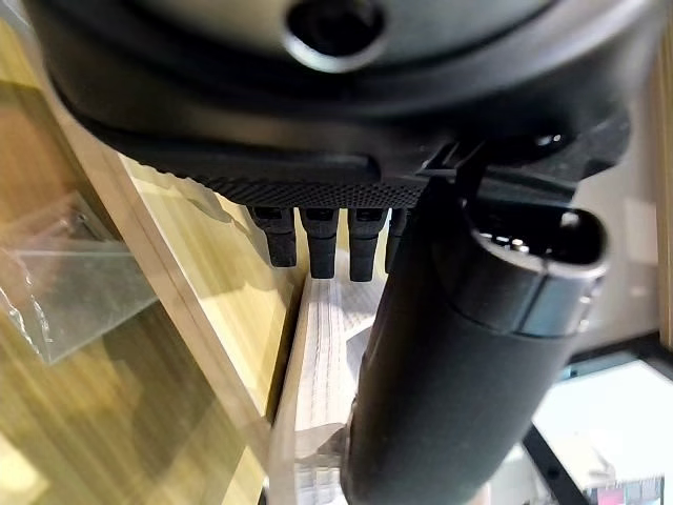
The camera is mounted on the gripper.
As seen in the photo, which lies farther from the camera: point 279,465 or point 69,396?
Answer: point 69,396
Could you work out the distance between point 107,163 and point 125,179 (mm)? Leave out the unit.
Answer: 6
90 millimeters — is point 113,453 closer than that to the camera?
Answer: no
Pick the farther one: point 118,164 or point 103,346.
Answer: point 103,346
Point 103,346 from point 279,465, distance (mm)? Leave out the unit.
Answer: 197
Need depth of point 107,163 from the camera. In mm, please. Leave out the unit.
Answer: 103
Let me know the depth of point 125,179. In mm, please. Leave out the unit.
Answer: 107
